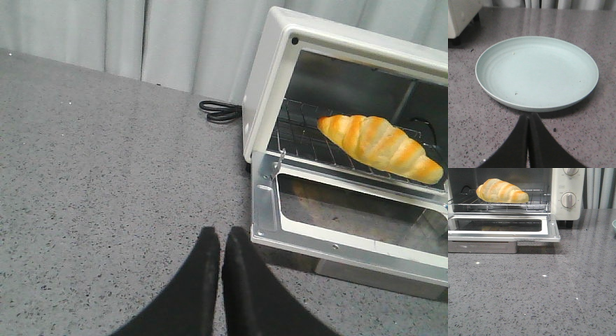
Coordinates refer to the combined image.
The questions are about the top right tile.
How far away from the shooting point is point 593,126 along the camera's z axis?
226 millimetres

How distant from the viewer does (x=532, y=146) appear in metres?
0.084

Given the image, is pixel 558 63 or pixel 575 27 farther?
pixel 575 27

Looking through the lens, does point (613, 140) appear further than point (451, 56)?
No

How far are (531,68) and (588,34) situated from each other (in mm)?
221

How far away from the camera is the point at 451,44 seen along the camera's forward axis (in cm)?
38.1

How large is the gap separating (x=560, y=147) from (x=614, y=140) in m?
0.167

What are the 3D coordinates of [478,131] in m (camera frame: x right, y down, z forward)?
(-0.067, 0.059, 0.216)

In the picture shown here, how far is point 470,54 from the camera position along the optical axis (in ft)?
1.166

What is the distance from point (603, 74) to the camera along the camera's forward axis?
314mm

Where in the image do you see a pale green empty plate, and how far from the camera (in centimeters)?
(536,72), 30.8 centimeters

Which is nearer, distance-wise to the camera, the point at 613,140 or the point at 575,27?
the point at 613,140

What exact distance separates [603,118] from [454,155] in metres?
0.190

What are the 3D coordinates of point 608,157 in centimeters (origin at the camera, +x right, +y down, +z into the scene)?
(8.5, 8.2, 19.5)

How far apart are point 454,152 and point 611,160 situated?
17.4 centimetres

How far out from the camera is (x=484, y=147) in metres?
0.200

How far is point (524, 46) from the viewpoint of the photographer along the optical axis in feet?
1.185

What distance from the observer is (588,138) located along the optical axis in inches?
8.37
